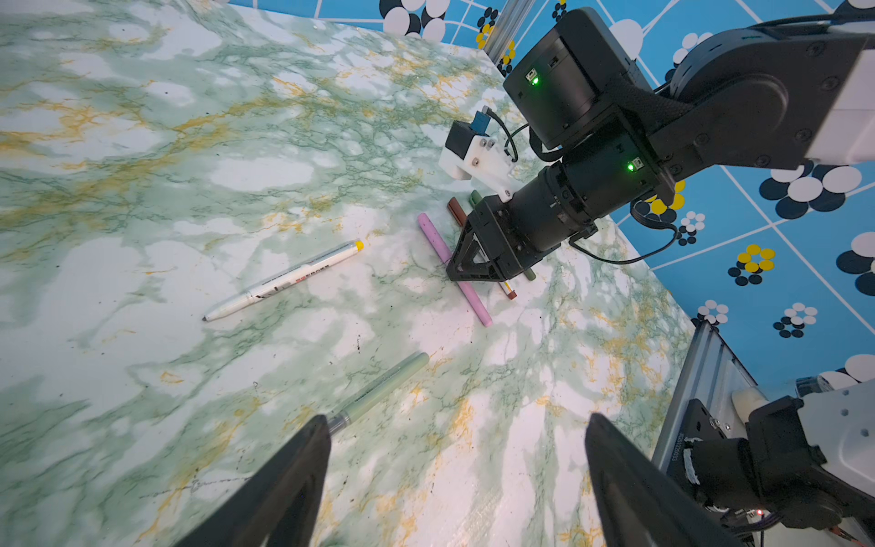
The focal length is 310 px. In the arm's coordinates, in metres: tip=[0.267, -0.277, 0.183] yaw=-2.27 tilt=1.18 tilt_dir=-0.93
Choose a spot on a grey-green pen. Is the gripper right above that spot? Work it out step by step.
Grey-green pen: pixel (375, 392)
Spot straight below the gripper: (335, 470)
Offset right in the image: about 0.018 m
Offset up in the image: about 0.047 m
Image right, in the arm's axes = (cos(yaw), sin(yaw)) = (cos(-2.27), sin(-2.27)) = (-0.644, -0.765)
Image up, in the arm's axes = (-sin(yaw), cos(yaw)) = (0.765, -0.644)
Move = offset right * image right + offset up * image up = 0.018 * (-0.644, -0.765) + 0.047 * (0.765, -0.644) = (0.024, -0.044) m
Goal = tip + move = (0.267, -0.277) + (0.024, -0.044) = (0.291, -0.321) m
Length of the move = sqrt(0.024^2 + (-0.044)^2) = 0.050 m
Lined up (within 0.02 m)? 0.050 >= 0.02, so no
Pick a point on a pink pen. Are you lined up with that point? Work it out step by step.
Pink pen: pixel (435, 240)
Spot straight below the gripper: (335, 470)
Offset right in the image: about 0.062 m
Offset up in the image: about 0.205 m
Image right, in the arm's axes = (cos(yaw), sin(yaw)) = (cos(-2.27), sin(-2.27)) = (-0.644, -0.765)
Image up, in the arm's axes = (-sin(yaw), cos(yaw)) = (0.765, -0.644)
Move = offset right * image right + offset up * image up = 0.062 * (-0.644, -0.765) + 0.205 * (0.765, -0.644) = (0.117, -0.179) m
Goal = tip + move = (0.267, -0.277) + (0.117, -0.179) = (0.384, -0.456) m
Length of the move = sqrt(0.117^2 + (-0.179)^2) = 0.214 m
Lined up (within 0.02 m)? 0.214 >= 0.02, so no
